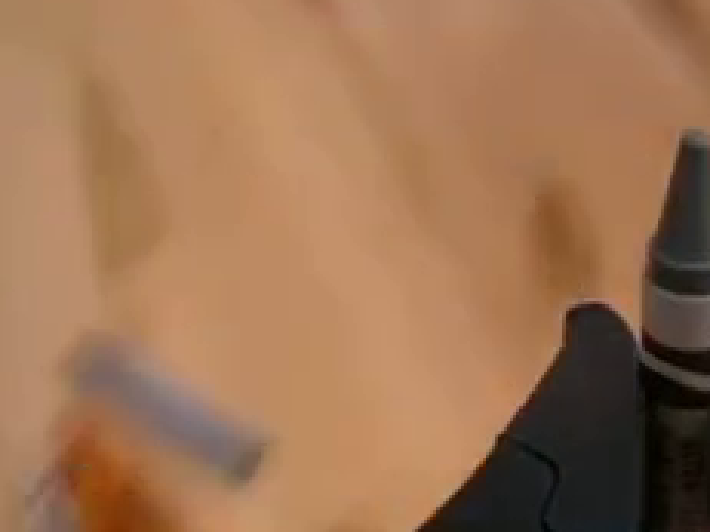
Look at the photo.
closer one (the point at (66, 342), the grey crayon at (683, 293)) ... The grey crayon at (683, 293)
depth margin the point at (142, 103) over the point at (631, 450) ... 343 millimeters
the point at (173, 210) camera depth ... 388 millimeters
